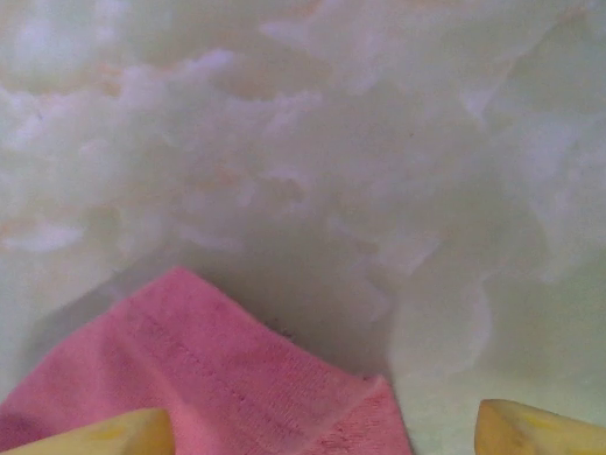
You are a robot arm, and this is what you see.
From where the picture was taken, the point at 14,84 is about 13.9 cm away.
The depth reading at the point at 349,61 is 11.0 cm.
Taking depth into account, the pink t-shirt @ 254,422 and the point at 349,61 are 8.9 cm apart.
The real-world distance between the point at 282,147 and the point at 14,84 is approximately 8.8 cm.
